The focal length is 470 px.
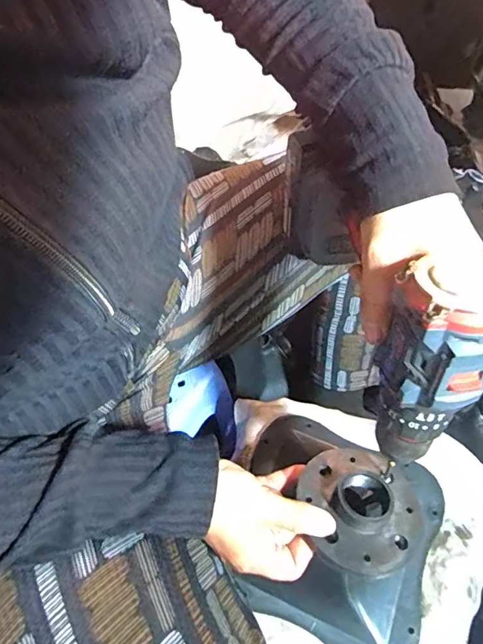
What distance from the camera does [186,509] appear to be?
30.0cm

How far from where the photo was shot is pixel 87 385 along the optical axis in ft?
1.089

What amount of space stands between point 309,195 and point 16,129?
0.830 ft

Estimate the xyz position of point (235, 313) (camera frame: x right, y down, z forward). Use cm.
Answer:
(-0.7, -0.9, 51.8)

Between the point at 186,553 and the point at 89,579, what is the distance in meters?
0.067

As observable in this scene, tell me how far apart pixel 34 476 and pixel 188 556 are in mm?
117

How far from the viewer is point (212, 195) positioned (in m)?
0.513

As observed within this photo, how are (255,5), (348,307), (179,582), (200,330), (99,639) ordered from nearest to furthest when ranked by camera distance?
(99,639)
(179,582)
(255,5)
(200,330)
(348,307)

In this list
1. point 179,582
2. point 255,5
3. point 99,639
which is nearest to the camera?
point 99,639

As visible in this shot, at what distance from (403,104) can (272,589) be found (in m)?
0.391

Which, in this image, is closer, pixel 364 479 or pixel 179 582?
pixel 179 582

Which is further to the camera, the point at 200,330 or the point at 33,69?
the point at 200,330

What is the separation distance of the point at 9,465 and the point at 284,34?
33.3 cm

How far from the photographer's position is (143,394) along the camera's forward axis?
0.428 meters

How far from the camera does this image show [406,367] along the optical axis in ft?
0.890

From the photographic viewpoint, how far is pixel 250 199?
0.513m

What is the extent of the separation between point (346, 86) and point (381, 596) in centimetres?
40.4

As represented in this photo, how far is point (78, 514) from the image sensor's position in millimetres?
284

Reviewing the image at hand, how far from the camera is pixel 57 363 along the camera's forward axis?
0.284m

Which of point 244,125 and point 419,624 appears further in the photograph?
point 244,125

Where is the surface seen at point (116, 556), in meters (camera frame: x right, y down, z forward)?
(-0.080, 0.150, 0.295)

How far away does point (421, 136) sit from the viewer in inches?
11.20

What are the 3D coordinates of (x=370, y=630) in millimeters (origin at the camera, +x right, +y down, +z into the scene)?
(109, 261, 396)
